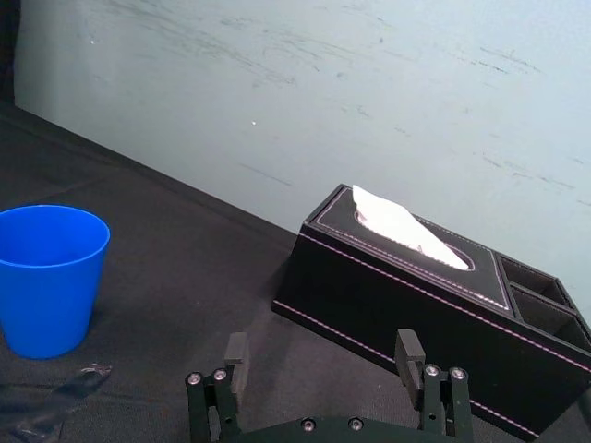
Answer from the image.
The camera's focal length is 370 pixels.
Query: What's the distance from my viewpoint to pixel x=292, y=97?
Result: Approximately 26 in.
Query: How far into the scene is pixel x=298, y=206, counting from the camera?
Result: Approximately 29 in.
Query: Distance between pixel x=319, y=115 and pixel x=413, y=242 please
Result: Approximately 16 in.
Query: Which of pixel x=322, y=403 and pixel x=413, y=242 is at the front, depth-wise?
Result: Pixel x=322, y=403.
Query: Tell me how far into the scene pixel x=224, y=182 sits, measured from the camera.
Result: Approximately 30 in.
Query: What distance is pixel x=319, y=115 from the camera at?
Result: Approximately 26 in.
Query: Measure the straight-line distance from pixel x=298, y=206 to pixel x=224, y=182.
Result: Approximately 7 in.
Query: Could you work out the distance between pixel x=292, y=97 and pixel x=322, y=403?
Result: Approximately 21 in.
